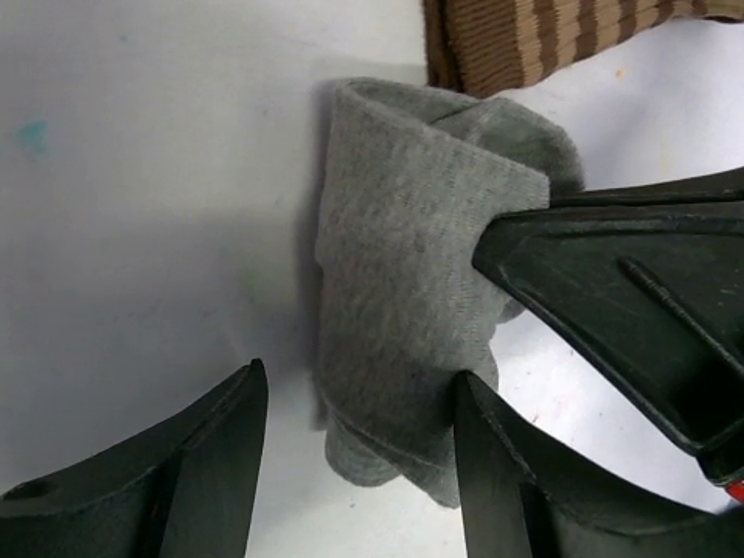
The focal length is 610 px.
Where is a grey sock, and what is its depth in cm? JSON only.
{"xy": [426, 162], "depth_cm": 13.1}
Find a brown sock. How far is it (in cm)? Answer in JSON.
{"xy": [519, 3], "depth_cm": 16.9}
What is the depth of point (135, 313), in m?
0.132
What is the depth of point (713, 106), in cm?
30.4
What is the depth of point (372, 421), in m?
0.156
